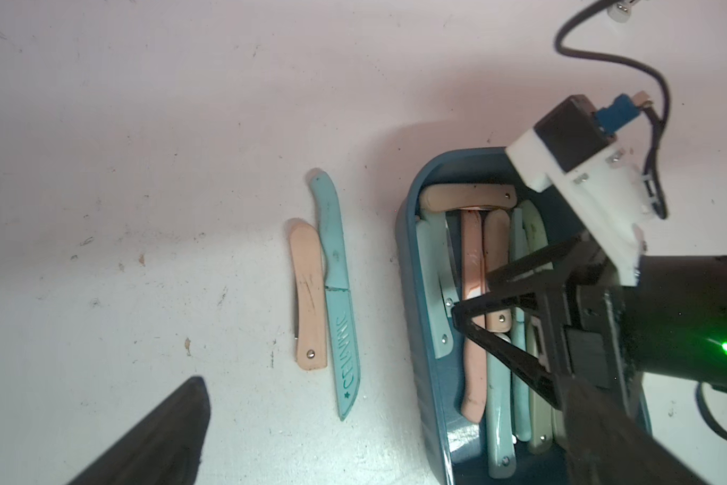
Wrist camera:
Should the TCP slide left or right to align with the teal unfolded knife at (335, 291)? Tell me briefly.
Left.

Forward distance along the tool axis, fingertips to the teal unfolded knife at (335, 291)? Tell me briefly.
14.3 cm or so.

